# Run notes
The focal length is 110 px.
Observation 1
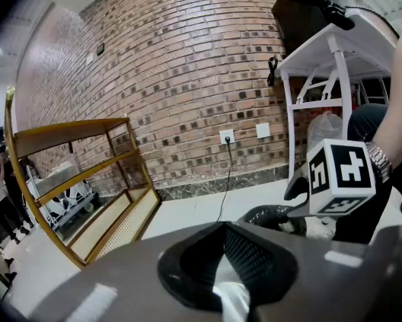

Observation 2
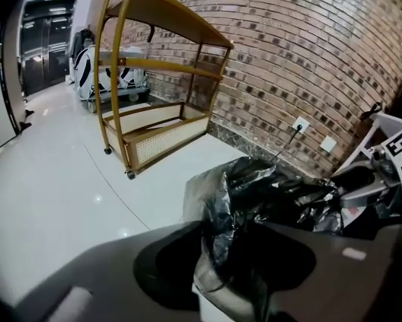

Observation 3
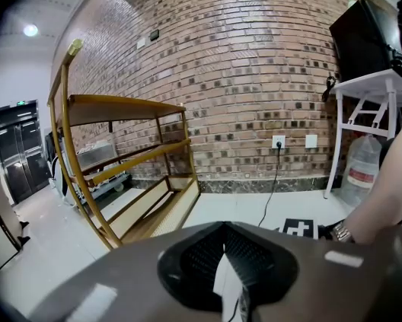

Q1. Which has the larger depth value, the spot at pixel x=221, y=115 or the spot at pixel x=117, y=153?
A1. the spot at pixel x=117, y=153

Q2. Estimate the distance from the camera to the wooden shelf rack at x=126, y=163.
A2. 360 millimetres

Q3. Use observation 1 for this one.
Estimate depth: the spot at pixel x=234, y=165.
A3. 764 millimetres

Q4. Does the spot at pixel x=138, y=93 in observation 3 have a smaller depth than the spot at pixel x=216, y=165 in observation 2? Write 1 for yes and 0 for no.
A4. 0

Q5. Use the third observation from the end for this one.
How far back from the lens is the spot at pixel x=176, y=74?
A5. 636 millimetres

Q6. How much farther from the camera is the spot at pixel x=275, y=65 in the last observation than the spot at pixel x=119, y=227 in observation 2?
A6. 169 millimetres

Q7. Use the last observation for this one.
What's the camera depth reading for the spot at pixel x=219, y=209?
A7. 719 millimetres

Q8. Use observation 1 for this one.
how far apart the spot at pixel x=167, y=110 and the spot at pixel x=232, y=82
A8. 437 millimetres

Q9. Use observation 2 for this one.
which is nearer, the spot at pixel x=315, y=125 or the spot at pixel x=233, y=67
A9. the spot at pixel x=315, y=125

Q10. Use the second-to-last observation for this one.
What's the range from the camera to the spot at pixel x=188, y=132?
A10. 713 millimetres

